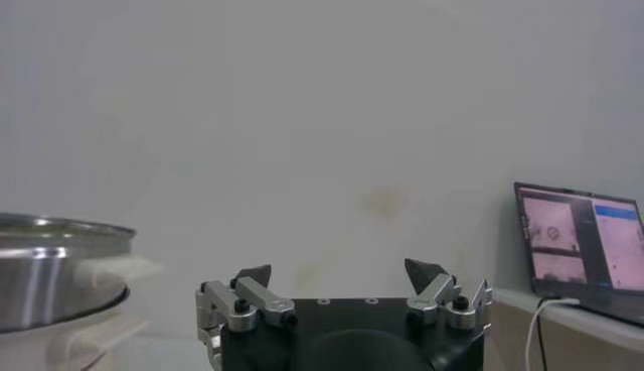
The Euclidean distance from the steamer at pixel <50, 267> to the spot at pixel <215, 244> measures 42 cm.
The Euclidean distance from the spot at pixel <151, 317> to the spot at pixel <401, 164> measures 63 cm.
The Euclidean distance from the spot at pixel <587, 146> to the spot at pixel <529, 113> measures 19 cm.
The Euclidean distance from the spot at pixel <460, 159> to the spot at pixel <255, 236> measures 52 cm.
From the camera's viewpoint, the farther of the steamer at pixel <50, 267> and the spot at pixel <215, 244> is the spot at pixel <215, 244>.
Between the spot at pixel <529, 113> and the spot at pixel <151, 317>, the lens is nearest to the spot at pixel <151, 317>.
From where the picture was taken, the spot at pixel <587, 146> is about 89 cm away.
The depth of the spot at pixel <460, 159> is 81 cm.
